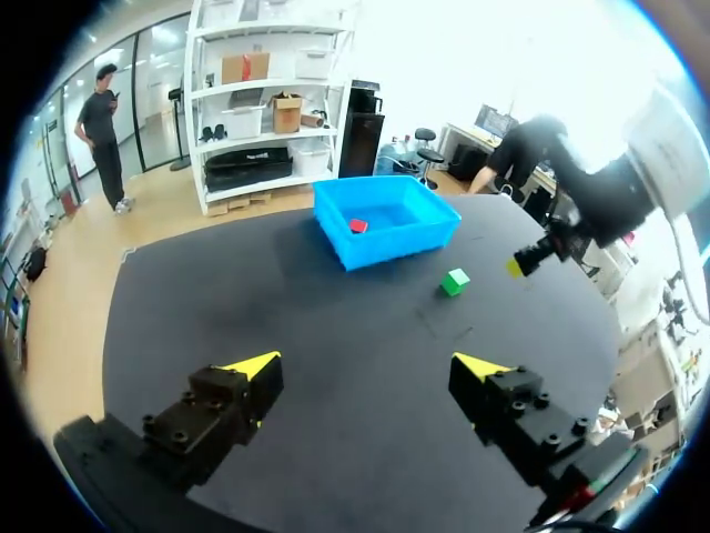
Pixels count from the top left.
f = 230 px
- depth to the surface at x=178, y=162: 78.0 in
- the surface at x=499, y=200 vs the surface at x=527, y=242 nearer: the surface at x=527, y=242
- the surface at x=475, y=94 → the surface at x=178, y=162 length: 150.2 in
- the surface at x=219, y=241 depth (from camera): 13.8 in
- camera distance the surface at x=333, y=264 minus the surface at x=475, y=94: -66.5 in
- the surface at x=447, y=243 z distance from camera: 17.8 in
